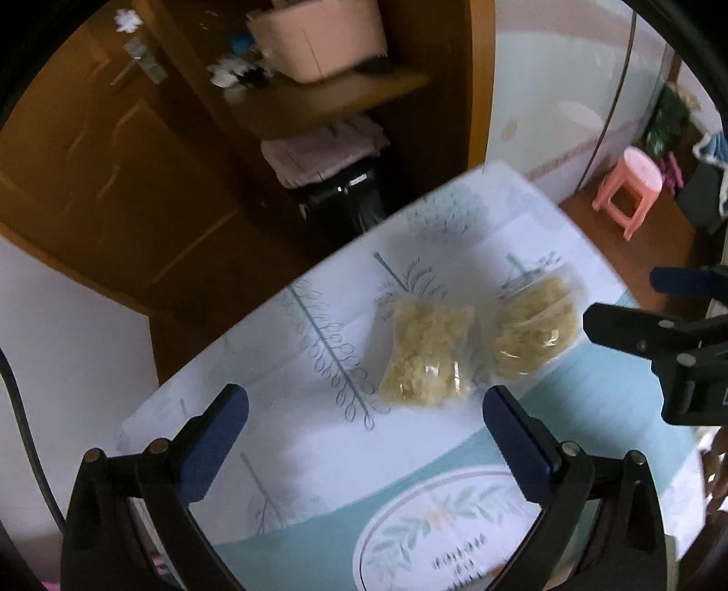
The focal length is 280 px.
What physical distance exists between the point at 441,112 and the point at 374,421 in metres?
0.469

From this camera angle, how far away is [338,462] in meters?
0.208

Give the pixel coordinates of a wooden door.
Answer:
(91, 172)

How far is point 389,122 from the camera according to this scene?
1.781ft

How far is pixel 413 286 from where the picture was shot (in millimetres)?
244

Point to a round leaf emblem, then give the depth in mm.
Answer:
[436, 536], 169 mm

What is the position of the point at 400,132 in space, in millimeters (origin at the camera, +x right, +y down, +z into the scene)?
(87, -400, 543)

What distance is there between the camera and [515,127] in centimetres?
41.0

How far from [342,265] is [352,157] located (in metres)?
0.457

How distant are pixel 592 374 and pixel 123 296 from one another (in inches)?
58.51

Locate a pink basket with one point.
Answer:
[314,36]

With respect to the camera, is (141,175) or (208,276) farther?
(208,276)

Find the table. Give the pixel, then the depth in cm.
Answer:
[291, 431], 22.5 cm

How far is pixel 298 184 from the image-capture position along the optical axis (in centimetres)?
60.1

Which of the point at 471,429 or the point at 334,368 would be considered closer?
the point at 471,429

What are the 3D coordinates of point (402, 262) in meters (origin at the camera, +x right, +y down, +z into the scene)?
(0.037, -0.042, 0.254)

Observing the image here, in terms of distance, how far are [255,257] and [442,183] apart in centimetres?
86.3

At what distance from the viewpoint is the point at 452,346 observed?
188mm

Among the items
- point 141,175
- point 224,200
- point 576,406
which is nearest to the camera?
point 576,406

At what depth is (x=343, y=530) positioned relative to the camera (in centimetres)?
18.5

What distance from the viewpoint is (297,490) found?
206 mm
